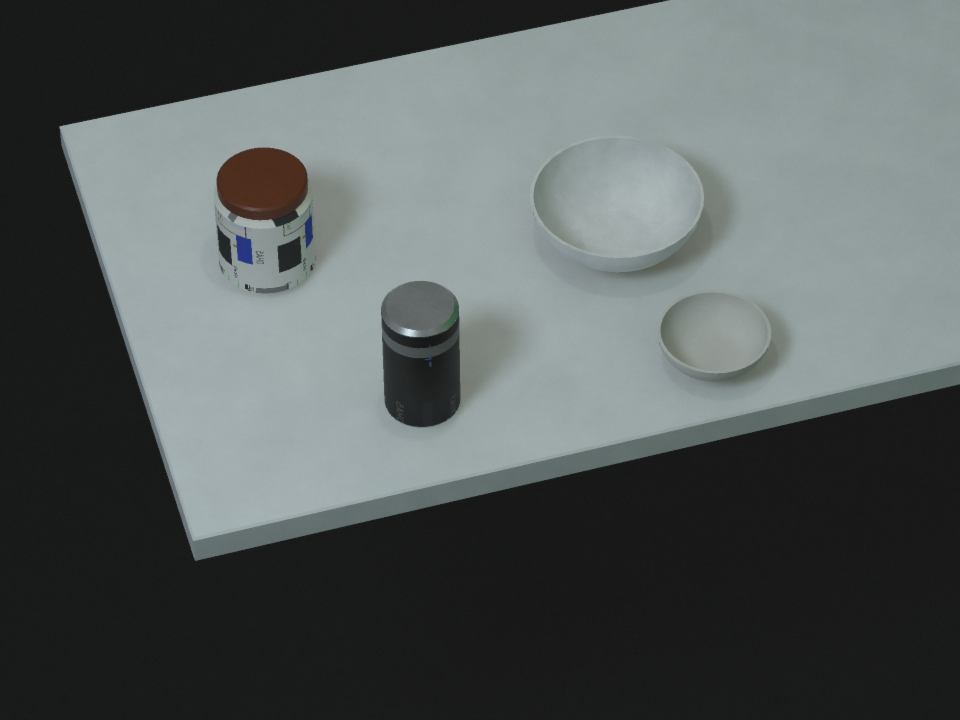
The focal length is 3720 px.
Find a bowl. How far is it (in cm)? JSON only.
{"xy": [713, 335], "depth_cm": 328.0}
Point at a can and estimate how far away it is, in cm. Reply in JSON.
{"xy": [421, 353], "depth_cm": 314.0}
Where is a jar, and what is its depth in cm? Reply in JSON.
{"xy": [264, 220], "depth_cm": 325.6}
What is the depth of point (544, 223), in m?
3.343
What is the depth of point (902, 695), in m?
3.847
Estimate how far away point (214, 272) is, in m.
3.342
